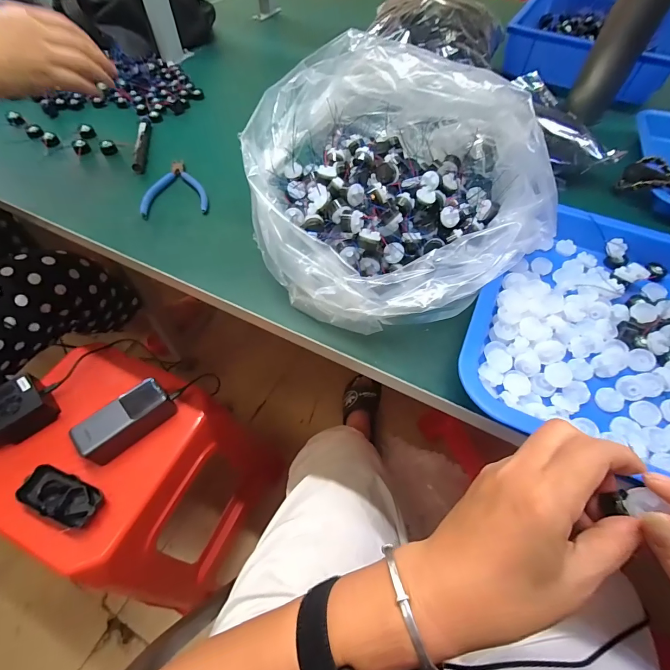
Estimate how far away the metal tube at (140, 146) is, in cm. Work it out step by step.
Edges: (145, 118), (137, 174)
Actual span parallel to the image plane: about 8.2 cm
Span in the image = sqrt((145 - 137)^2 + (174 - 118)^2) = 57 px
Focal length: about 360 px
Distance = focal length * actual span / span in the image = 360 * 8.2 / 57 = 51.8 cm
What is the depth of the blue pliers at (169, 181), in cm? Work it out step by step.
Edges: (139, 204), (209, 204)
Actual span parallel to the image plane: about 8.9 cm
Span in the image = 209 - 139 = 70 px
Distance = focal length * actual span / span in the image = 360 * 8.9 / 70 = 45.8 cm
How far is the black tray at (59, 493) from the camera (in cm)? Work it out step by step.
Edges: (26, 478), (94, 516)
Actual span parallel to the image plane: about 10.5 cm
Span in the image = sqrt((94 - 26)^2 + (516 - 478)^2) = 78 px
Distance = focal length * actual span / span in the image = 360 * 10.5 / 78 = 48.5 cm
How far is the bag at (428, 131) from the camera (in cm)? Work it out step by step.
Edges: (248, 182), (556, 182)
Actual span parallel to the image plane: about 31.9 cm
Span in the image = 556 - 248 = 308 px
Distance = focal length * actual span / span in the image = 360 * 31.9 / 308 = 37.3 cm
